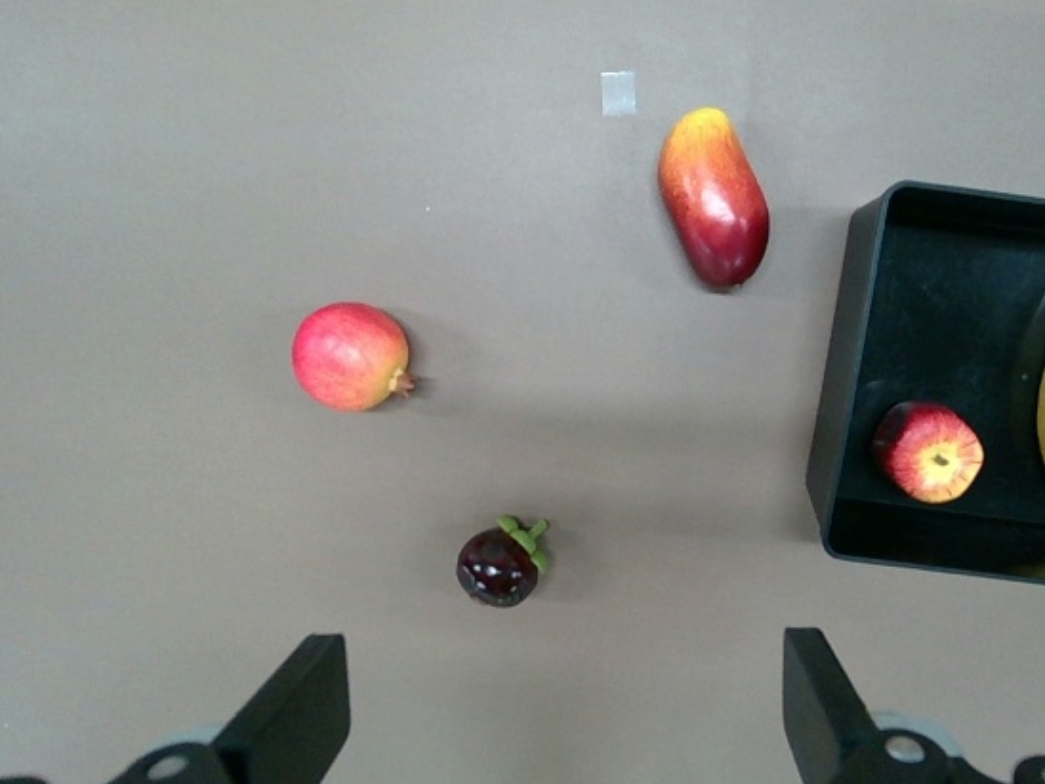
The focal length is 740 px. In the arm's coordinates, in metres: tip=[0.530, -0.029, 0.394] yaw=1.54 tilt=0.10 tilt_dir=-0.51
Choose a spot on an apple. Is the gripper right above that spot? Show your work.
Apple: at (925, 447)
Going straight down, the gripper lands at: (626, 359)
Gap right in the picture ≈ 0.205 m
Gap up in the picture ≈ -0.051 m
Picture right, in the arm's axes = (cos(yaw), sin(yaw)) = (cos(1.54), sin(1.54)) = (0.031, 1.000)
Picture up, in the arm's axes = (-sin(yaw), cos(yaw)) = (-1.000, 0.031)
Move = gap right × picture right + gap up × picture up = 0.205 × (0.031, 1.000) + (-0.051) × (-1.000, 0.031) = (0.057, 0.203) m
Target = tip + move = (0.530, -0.029) + (0.057, 0.203) = (0.587, 0.174) m
Distance to move = √(0.057² + 0.203²) = 0.211 m
Lined up (within 0.02 m)? 0.211 ≥ 0.02, so no
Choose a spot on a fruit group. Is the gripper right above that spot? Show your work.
Fruit group: at (714, 199)
Going straight down, the gripper lands at: (626, 359)
Gap right in the picture ≈ 0.060 m
Gap up in the picture ≈ 0.115 m
Picture right, in the arm's axes = (cos(yaw), sin(yaw)) = (cos(1.54), sin(1.54)) = (0.031, 1.000)
Picture up, in the arm's axes = (-sin(yaw), cos(yaw)) = (-1.000, 0.031)
Move = gap right × picture right + gap up × picture up = 0.060 × (0.031, 1.000) + 0.115 × (-1.000, 0.031) = (-0.113, 0.064) m
Target = tip + move = (0.530, -0.029) + (-0.113, 0.064) = (0.417, 0.035) m
Distance to move = √((-0.113)² + 0.064²) = 0.130 m
Lined up (within 0.02 m)? 0.130 ≥ 0.02, so no
